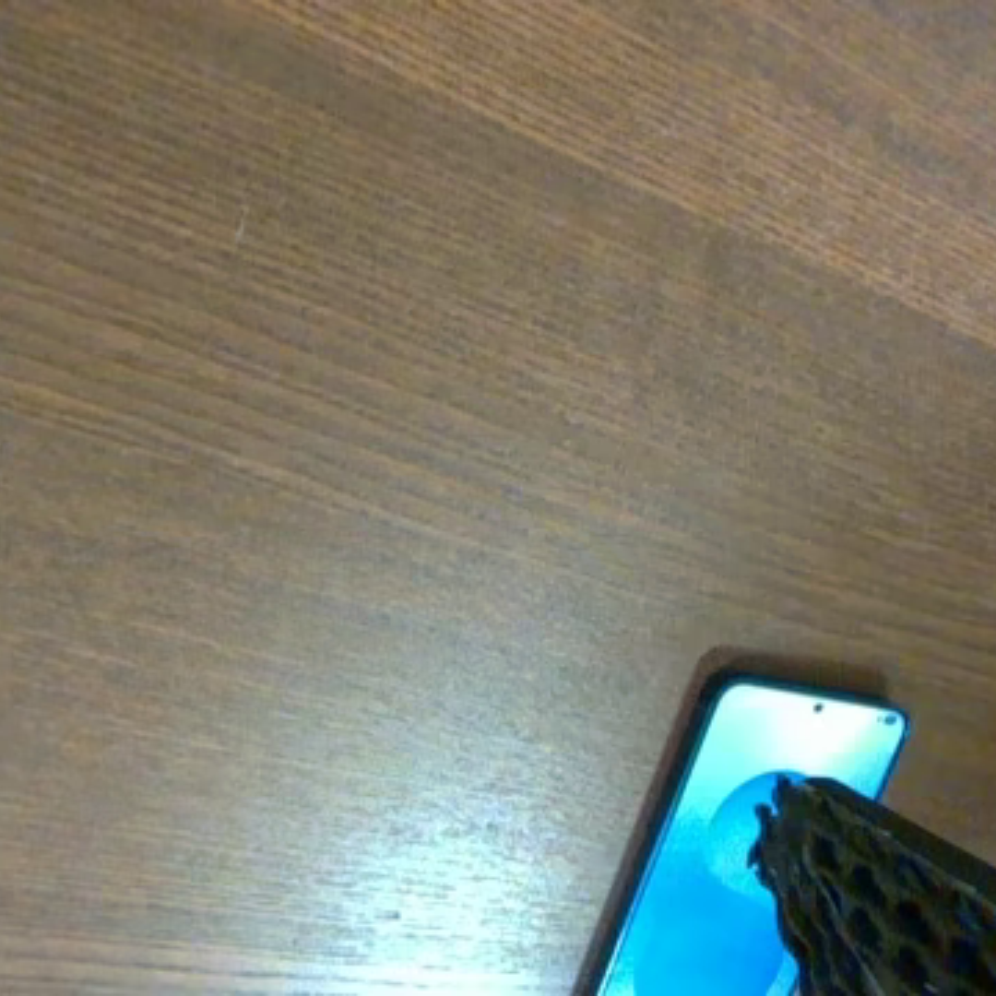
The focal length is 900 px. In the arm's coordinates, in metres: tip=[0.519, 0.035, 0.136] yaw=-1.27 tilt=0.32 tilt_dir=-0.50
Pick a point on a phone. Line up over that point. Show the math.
Phone: at (690, 944)
Spot straight below the gripper: (236, 499)
Gap right in the image ≈ 0.148 m
Gap up in the image ≈ -0.160 m
Image right, in the arm's axes = (cos(yaw), sin(yaw)) = (cos(-1.27), sin(-1.27)) = (0.296, -0.955)
Image up, in the arm's axes = (-sin(yaw), cos(yaw)) = (0.955, 0.296)
Move = gap right * image right + gap up * image up = 0.148 * (0.296, -0.955) + (-0.160) * (0.955, 0.296) = (-0.109, -0.189) m
Target = tip + move = (0.519, 0.035) + (-0.109, -0.189) = (0.410, -0.154) m
Length of the move = sqrt((-0.109)^2 + (-0.189)^2) = 0.218 m
Lined up already (within 0.02 m)? 0.218 >= 0.02, so no
